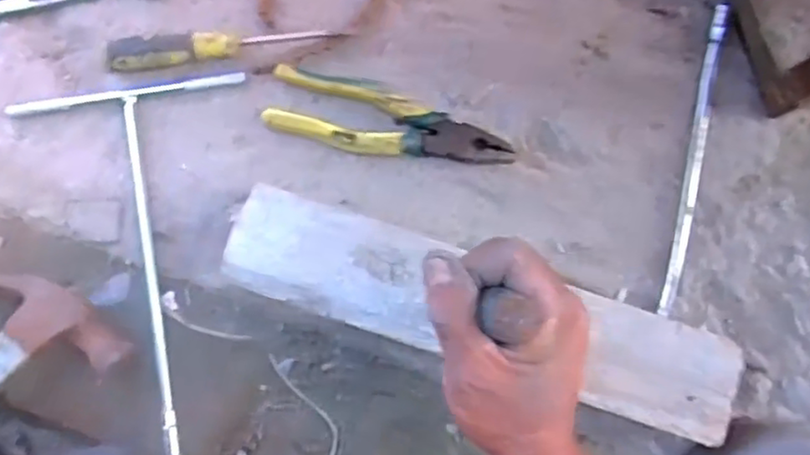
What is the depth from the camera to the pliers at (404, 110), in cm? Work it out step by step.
Edge pixels: (265, 108), (515, 153)
Real size parallel to the image plane ≈ 19.8 cm
Size in the image = √((515 - 265)² + (153 - 108)²) = 254 px
Focal length ≈ 670 px
Distance from the camera = focal length · real size / size in the image = 670 · 19.8 / 254 = 52.2 cm
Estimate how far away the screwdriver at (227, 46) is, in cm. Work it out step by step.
Edge pixels: (107, 53), (351, 34)
Real size parallel to the image plane ≈ 18.9 cm
Size in the image = √((351 - 107)² + (53 - 34)²) = 245 px
Distance from the camera = focal length · real size / size in the image = 670 · 18.9 / 245 = 51.7 cm
